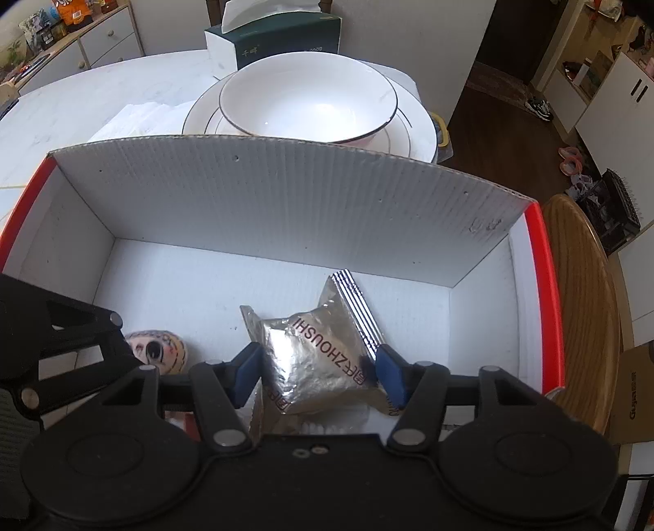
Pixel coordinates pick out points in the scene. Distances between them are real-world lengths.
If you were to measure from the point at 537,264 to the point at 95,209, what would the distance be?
0.882 feet

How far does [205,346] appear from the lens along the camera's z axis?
7.26 inches

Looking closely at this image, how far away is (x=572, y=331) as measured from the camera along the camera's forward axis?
21.6 centimetres

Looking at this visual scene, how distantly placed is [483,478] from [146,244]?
24.7 cm

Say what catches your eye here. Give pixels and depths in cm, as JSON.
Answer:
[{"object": "silver foil packet", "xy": [323, 360], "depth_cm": 13.2}, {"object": "white cardboard box", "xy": [286, 204], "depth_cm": 15.3}, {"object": "cartoon-face badge", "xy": [157, 351], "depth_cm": 14.7}]

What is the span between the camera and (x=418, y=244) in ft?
0.546

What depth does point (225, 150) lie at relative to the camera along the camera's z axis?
12.3 centimetres

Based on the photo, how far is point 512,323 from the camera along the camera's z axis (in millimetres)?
120

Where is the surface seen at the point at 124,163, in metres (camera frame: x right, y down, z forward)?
(-0.106, -0.062, 0.132)

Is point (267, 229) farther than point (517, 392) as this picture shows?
Yes

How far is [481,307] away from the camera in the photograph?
6.18 inches

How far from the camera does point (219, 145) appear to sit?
12.0 cm

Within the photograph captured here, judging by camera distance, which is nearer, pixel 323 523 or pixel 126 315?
pixel 323 523

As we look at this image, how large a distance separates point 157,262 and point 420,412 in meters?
0.207

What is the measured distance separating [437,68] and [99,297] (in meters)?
1.152

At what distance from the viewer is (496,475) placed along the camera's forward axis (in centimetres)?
4.0

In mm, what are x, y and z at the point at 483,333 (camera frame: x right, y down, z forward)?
(89, 30, 148)

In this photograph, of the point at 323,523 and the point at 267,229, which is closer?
the point at 323,523
